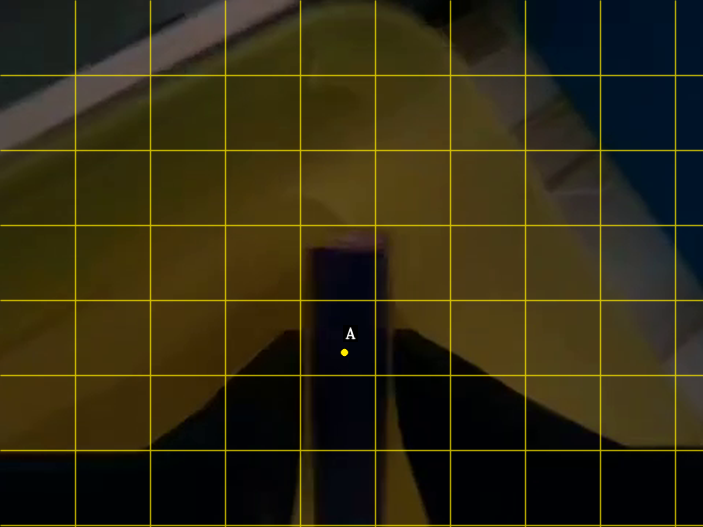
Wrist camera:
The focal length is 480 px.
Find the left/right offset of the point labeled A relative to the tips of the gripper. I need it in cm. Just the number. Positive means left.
0.2

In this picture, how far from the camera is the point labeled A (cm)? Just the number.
9.6

